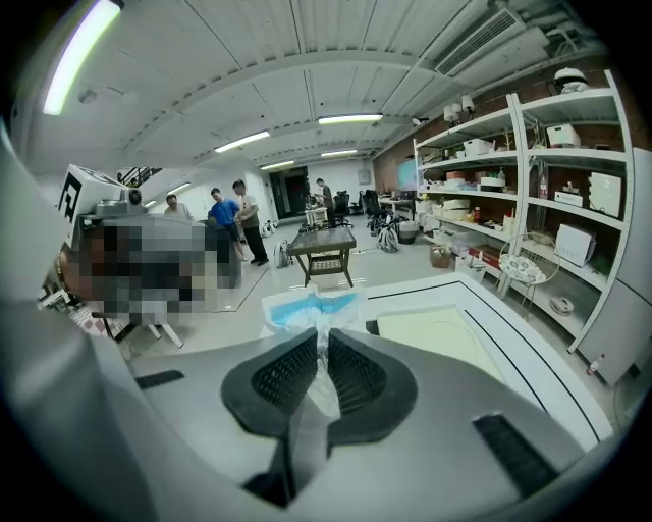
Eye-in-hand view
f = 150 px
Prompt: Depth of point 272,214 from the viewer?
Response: Approx. 560 cm.

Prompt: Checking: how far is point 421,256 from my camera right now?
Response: Approx. 228 cm.

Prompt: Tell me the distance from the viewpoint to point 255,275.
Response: Approx. 247 cm.

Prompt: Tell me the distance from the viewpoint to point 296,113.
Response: Approx. 244 cm.

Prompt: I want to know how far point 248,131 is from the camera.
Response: Approx. 268 cm.

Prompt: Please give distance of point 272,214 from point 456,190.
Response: Approx. 556 cm.

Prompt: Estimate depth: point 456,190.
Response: Approx. 161 cm.

